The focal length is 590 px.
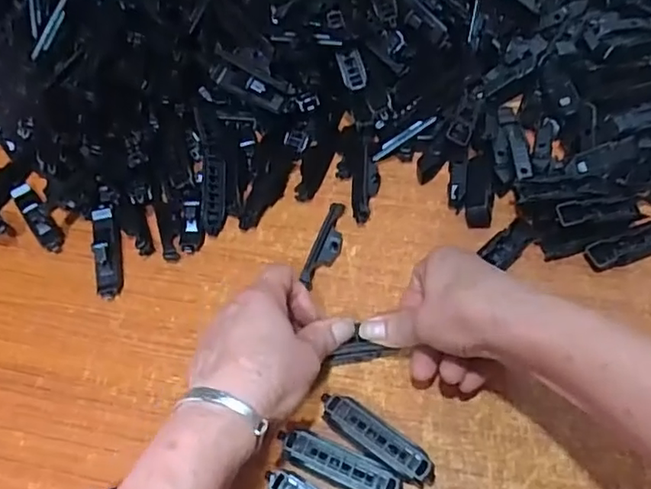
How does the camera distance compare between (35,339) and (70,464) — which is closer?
(70,464)

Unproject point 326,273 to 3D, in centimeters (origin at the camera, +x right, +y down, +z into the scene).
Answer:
(0.1, 2.2, 46.2)

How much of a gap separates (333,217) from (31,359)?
25.3cm

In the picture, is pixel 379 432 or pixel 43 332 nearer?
pixel 379 432

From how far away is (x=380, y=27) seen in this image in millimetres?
508

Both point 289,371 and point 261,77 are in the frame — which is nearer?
point 289,371

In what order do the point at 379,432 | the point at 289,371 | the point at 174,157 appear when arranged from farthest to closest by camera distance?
the point at 174,157
the point at 379,432
the point at 289,371

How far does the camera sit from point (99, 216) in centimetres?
48.1

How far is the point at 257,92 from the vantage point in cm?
49.0

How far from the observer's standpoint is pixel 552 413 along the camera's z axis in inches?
15.22

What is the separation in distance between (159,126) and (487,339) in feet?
1.10

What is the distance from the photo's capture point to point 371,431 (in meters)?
0.37

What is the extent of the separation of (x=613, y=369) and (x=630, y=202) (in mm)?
230

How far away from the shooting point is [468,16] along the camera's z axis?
530 millimetres

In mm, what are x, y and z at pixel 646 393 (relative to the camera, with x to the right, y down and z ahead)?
(141, 65, 259)

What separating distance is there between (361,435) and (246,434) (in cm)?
9.4

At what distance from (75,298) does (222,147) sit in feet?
0.56

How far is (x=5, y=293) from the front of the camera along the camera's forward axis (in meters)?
0.47

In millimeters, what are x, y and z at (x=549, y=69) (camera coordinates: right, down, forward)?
(198, -155, 522)

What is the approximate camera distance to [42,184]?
521mm

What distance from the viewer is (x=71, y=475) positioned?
389 mm

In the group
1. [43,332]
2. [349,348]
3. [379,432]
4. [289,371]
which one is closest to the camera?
[289,371]

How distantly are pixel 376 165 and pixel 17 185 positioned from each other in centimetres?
31.5
